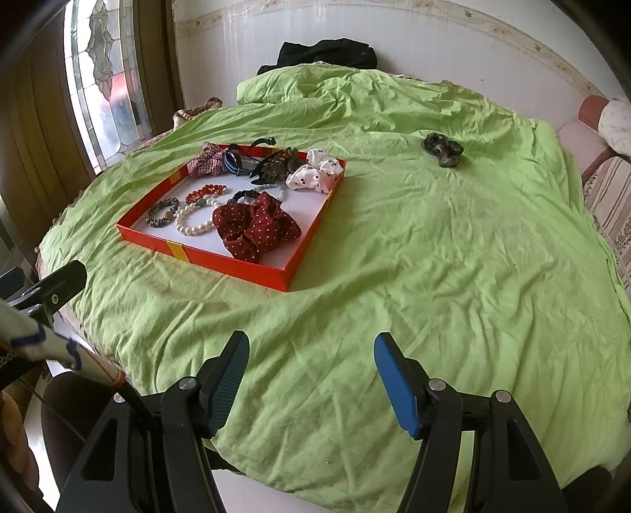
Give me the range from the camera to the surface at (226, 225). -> 233 mm or so.
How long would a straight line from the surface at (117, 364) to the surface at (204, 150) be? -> 375 mm or so.
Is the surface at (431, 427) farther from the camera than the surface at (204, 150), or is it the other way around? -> Probably the surface at (204, 150).
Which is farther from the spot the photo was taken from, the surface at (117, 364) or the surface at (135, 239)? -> That would be the surface at (135, 239).
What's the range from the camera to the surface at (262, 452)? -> 142 mm from the camera.
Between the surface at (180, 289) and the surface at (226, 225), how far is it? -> Approximately 81 mm.
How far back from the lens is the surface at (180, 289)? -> 219 mm.
